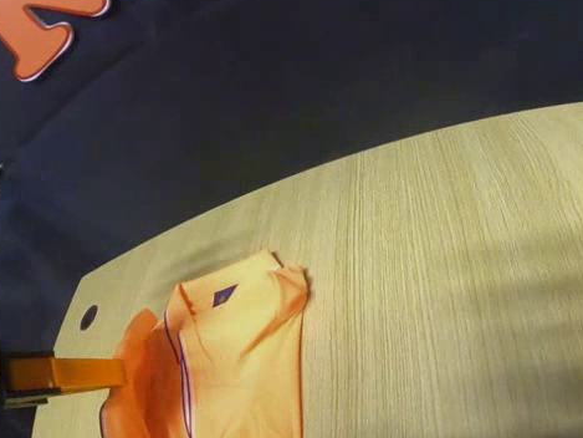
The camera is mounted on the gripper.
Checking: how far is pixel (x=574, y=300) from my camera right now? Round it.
Approx. 22 cm.

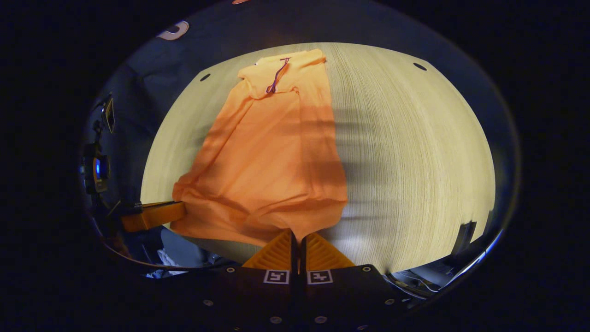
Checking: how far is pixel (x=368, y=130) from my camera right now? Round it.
Approx. 21 cm.

